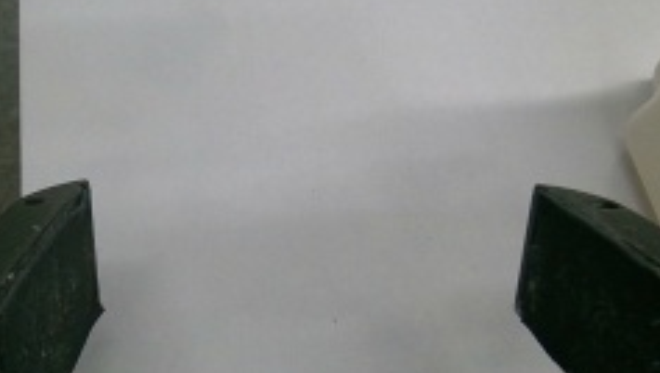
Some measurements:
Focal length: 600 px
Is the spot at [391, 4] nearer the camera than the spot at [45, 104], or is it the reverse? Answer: spot at [45, 104]
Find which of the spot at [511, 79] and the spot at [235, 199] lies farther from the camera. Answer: spot at [511, 79]
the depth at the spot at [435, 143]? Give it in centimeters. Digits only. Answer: 15.6
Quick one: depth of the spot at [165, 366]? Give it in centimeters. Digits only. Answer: 12.0
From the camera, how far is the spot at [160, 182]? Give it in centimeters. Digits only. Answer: 13.6
